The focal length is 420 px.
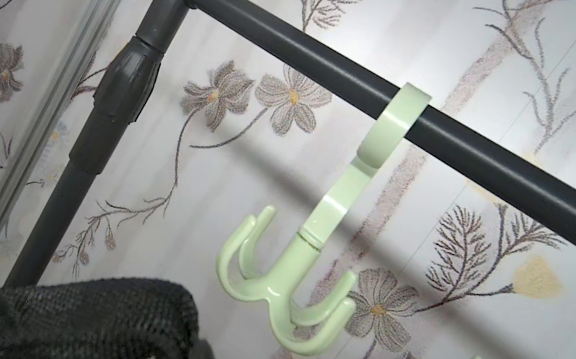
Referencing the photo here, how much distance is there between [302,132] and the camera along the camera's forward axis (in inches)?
25.23

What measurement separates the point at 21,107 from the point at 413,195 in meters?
0.643

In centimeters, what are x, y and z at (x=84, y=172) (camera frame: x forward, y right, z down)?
(26.4, -13.9, -0.4)

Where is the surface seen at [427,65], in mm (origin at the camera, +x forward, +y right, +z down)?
(609, 174, -144)

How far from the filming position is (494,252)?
1.989 ft

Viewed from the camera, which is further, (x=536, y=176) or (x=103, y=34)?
(x=103, y=34)

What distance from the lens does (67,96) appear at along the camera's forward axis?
702 millimetres

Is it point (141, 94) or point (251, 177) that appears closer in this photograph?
point (141, 94)

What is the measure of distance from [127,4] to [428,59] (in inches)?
19.09

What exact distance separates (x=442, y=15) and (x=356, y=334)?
0.414 metres

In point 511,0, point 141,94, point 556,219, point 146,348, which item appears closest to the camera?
point 146,348

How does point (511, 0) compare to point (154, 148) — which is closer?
point (511, 0)

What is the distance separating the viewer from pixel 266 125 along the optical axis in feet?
2.130

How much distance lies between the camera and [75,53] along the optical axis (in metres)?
0.665

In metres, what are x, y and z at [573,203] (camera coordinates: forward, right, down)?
(0.209, 0.111, 0.007)

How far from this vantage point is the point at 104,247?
0.706 m

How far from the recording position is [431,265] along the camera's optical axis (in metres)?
0.619

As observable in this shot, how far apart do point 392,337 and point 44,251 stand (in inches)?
19.13

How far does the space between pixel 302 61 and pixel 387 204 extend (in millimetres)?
422

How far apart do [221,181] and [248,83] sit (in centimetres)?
15.1

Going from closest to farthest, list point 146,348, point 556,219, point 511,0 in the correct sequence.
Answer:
1. point 146,348
2. point 556,219
3. point 511,0

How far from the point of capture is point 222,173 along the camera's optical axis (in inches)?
26.14

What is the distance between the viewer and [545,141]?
0.593 meters
